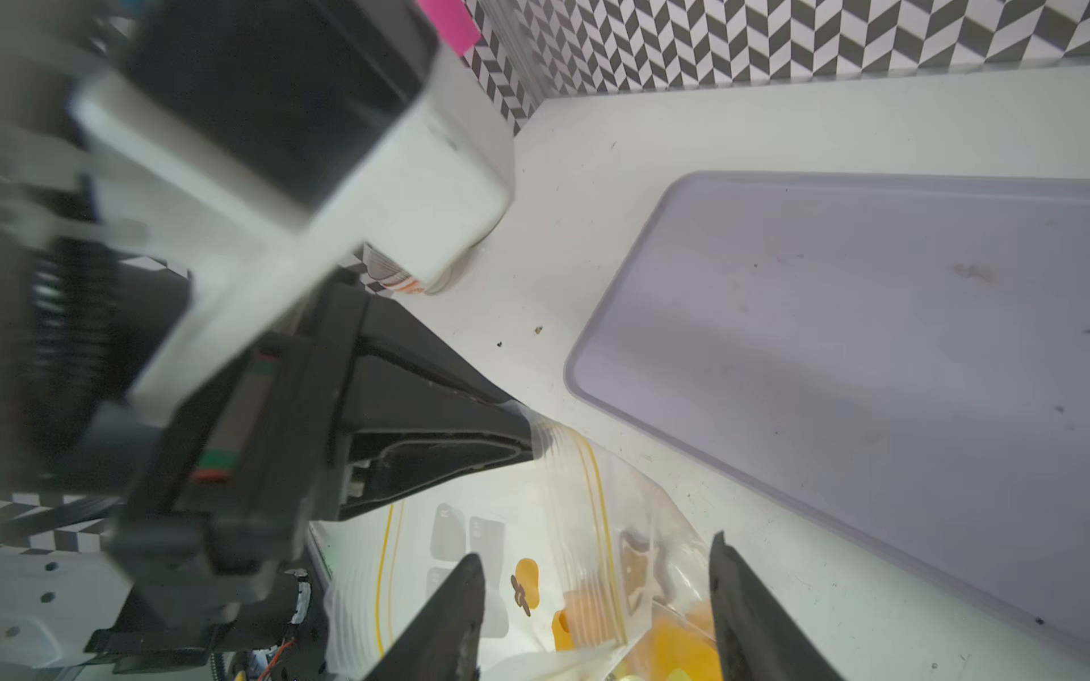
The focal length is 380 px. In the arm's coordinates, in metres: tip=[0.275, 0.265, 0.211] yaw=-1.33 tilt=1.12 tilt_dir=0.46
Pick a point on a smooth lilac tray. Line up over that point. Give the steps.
Smooth lilac tray: pixel (838, 332)
Going straight down, the gripper lands at: (689, 612)
Offset right in the picture ≈ 0.137 m
Offset up in the picture ≈ 0.163 m
Picture right, in the arm's axes = (cos(yaw), sin(yaw)) = (cos(-1.33), sin(-1.33)) = (0.238, -0.971)
Picture up, in the arm's axes = (-sin(yaw), cos(yaw)) = (0.971, 0.238)
Move = offset right × picture right + offset up × picture up = 0.137 × (0.238, -0.971) + 0.163 × (0.971, 0.238) = (0.191, -0.094) m
Target = tip + move = (0.275, 0.265) + (0.191, -0.094) = (0.466, 0.171) m
Length of the move = √(0.191² + (-0.094)²) = 0.213 m
Lined up before the move (within 0.02 m)? 0.213 ≥ 0.02, so no
